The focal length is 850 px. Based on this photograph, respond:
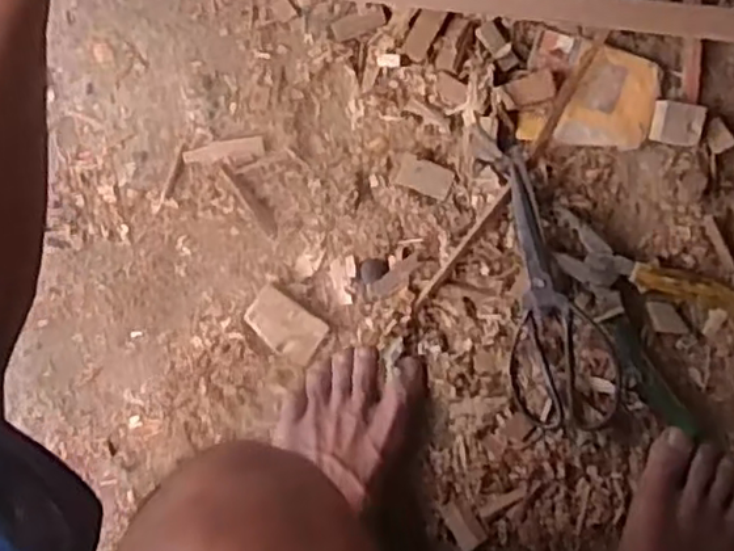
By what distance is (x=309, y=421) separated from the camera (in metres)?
0.646

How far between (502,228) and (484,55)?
4.97 inches

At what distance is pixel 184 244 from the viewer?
0.657m

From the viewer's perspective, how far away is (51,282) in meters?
0.661

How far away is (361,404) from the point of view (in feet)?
2.108

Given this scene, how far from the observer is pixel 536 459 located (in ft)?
2.119

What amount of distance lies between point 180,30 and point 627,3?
326mm

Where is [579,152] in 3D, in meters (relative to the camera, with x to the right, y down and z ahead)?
(0.158, -0.091, 0.626)

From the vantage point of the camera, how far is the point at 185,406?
66.0cm

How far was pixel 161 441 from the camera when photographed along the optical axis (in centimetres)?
65.9

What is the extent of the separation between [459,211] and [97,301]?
0.935ft

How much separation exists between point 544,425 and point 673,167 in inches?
8.42

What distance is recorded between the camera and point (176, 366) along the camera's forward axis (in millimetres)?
661

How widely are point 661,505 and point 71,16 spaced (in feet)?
1.858

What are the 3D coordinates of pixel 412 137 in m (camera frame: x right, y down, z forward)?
(0.034, -0.104, 0.638)

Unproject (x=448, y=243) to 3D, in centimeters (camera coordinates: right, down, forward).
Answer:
(6.1, -2.4, 63.6)

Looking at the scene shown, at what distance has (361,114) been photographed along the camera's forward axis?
2.104 feet

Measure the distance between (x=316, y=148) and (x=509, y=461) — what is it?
0.916 feet
